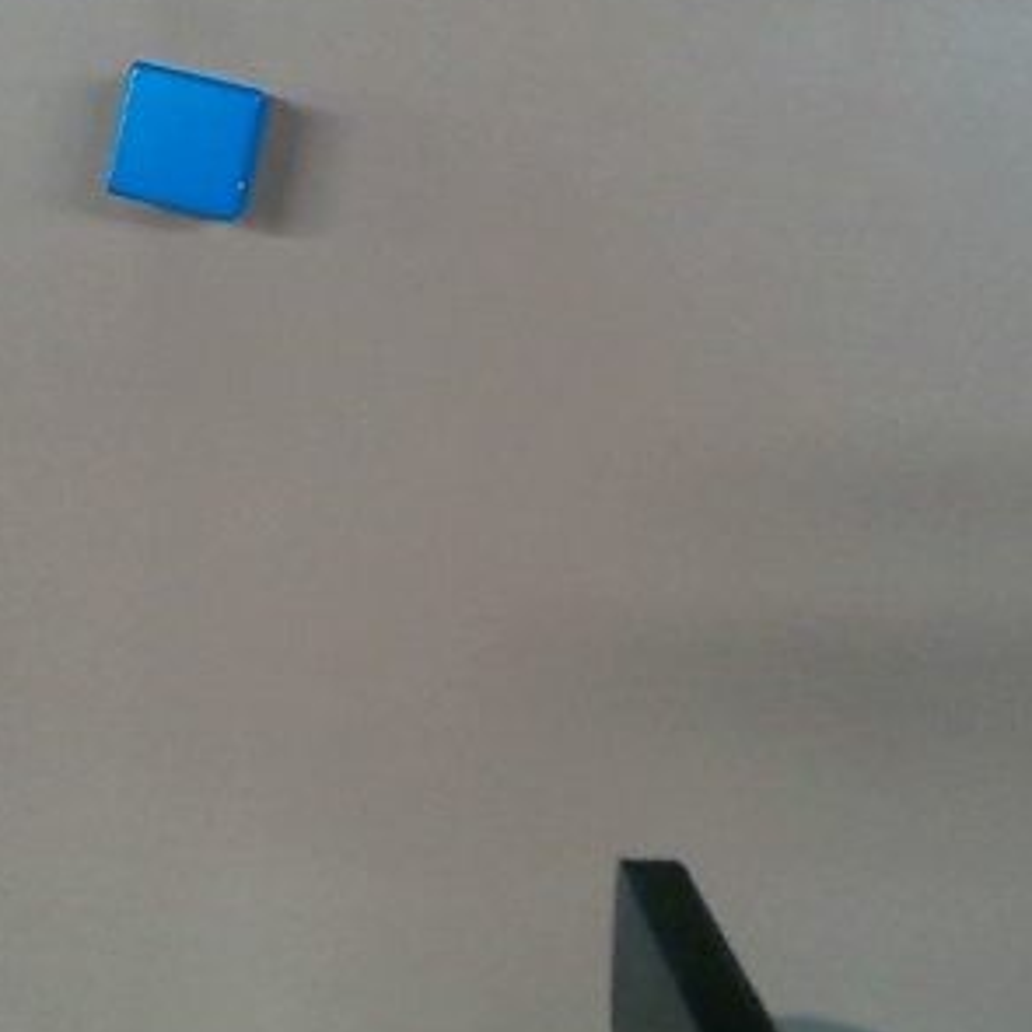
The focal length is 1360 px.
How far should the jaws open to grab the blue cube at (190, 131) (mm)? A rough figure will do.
52
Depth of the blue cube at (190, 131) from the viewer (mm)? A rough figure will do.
500
